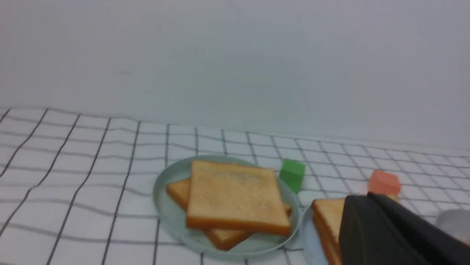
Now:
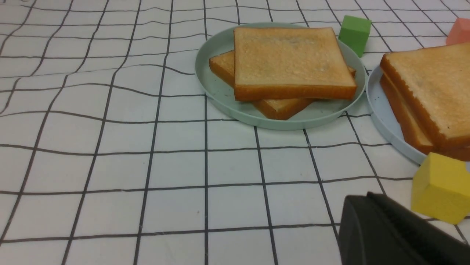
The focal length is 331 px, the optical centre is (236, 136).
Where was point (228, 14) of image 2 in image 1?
[188, 141]
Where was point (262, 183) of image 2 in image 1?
out of view
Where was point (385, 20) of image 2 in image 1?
[319, 160]
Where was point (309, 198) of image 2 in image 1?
out of view
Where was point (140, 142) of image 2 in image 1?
[90, 261]
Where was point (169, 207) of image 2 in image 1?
out of view
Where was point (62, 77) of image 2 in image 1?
[25, 190]
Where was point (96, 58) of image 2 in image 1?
[59, 172]
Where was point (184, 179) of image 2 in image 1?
out of view
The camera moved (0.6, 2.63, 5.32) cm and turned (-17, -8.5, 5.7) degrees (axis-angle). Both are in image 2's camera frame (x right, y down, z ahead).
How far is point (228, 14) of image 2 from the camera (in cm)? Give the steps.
Match in image 1: (188, 141)
Lens distortion: small
Corrected for the turn = (188, 141) rotated by (17, 8.5, -5.7) degrees = (233, 43)
Disparity in y = 43 - 14 = 29 px
Pixels from centre = 43 - 136 = -93 px
Depth = (focal length * move down - pixels from centre * move ahead) / disparity = (331 * 2.63 - (-93) * 5.32) / 29 = (870.53 - (-494.76)) / 29 = 1365.29 / 29 = 47.1 cm
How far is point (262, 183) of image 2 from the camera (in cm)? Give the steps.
Match in image 1: out of view, so can't triangulate
Depth ≈ 27.5 cm
